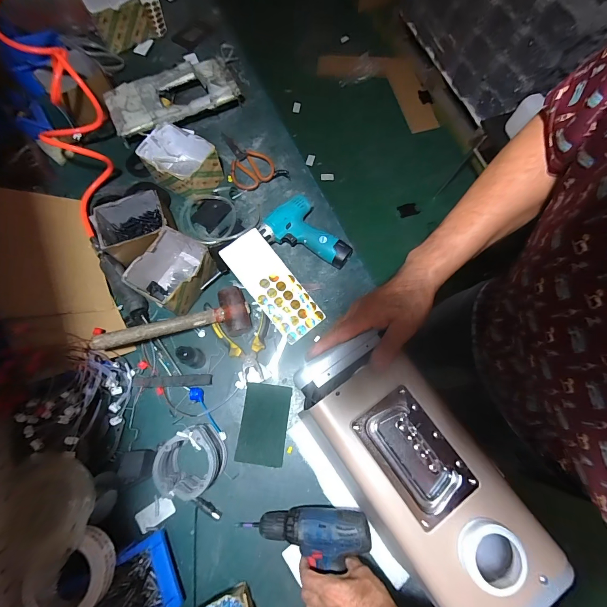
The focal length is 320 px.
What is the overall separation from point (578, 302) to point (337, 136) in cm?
175.9

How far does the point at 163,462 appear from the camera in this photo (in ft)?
1.74

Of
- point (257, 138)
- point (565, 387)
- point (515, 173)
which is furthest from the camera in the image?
point (257, 138)

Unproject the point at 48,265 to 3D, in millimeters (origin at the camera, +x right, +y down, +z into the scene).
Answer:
(-520, -77, 642)

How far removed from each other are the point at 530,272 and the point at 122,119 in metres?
0.88

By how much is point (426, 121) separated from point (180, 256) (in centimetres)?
175.8

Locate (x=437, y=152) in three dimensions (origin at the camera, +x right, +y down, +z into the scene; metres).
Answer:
(0.730, -0.823, 1.715)

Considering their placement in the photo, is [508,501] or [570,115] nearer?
[570,115]

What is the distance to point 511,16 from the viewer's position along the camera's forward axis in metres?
1.30

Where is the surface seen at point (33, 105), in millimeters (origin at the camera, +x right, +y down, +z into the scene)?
(-686, -504, 801)

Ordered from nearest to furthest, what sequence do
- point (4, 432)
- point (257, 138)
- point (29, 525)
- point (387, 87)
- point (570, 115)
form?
point (570, 115)
point (29, 525)
point (4, 432)
point (257, 138)
point (387, 87)

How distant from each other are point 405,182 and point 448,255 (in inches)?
57.32

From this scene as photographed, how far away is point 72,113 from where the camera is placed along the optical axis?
0.77 meters

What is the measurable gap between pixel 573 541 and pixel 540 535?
1204 millimetres

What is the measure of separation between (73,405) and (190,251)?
0.37m

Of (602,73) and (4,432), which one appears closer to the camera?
(602,73)

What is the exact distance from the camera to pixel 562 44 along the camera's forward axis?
1.20 m

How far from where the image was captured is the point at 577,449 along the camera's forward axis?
25.4cm

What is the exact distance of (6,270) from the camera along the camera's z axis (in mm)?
604

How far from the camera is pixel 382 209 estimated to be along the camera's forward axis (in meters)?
1.61

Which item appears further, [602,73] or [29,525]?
[29,525]

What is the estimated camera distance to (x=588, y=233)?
22.8cm

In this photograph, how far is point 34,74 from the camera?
0.74 metres
